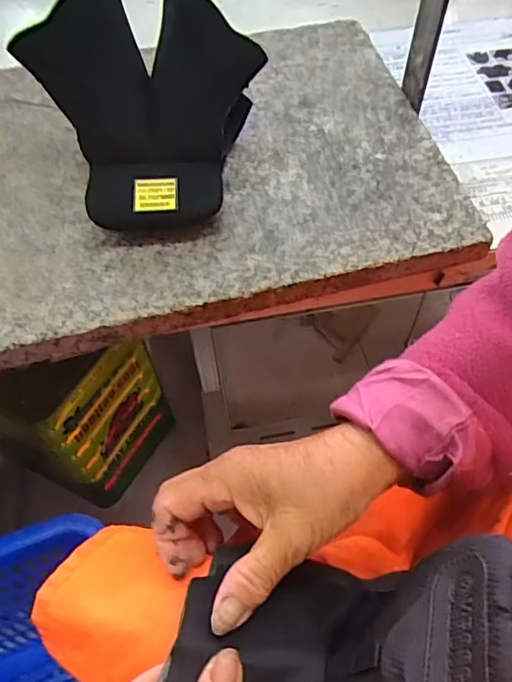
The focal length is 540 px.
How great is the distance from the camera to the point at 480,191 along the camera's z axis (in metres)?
0.453

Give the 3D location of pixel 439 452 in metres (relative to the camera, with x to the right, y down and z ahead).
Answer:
(0.089, 0.054, 0.254)

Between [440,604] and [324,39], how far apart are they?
1.634 ft

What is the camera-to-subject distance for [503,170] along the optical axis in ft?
1.534

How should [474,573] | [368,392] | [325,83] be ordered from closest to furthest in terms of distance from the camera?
[474,573], [368,392], [325,83]

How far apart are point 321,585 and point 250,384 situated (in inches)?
33.05

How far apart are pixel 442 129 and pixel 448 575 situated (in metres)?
0.413

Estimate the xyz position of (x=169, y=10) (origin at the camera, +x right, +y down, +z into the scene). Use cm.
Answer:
(-6.5, -25.2, 44.0)

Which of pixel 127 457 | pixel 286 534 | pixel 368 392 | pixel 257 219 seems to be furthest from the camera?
pixel 127 457

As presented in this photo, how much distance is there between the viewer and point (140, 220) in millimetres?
385

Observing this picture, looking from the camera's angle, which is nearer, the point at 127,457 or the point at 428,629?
the point at 428,629

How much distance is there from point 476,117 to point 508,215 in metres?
0.122

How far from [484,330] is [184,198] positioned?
223 mm

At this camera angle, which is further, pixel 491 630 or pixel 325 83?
pixel 325 83

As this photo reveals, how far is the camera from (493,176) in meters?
0.463

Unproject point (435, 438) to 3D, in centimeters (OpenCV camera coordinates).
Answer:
(8.6, 4.7, 25.3)

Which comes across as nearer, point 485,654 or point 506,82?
point 485,654

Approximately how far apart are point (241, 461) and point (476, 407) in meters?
0.120

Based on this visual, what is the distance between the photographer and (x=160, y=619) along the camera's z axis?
27.5 centimetres

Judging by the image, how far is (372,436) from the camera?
26.3 centimetres

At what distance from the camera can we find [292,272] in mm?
376

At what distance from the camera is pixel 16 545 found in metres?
0.517

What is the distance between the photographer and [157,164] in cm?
41.2
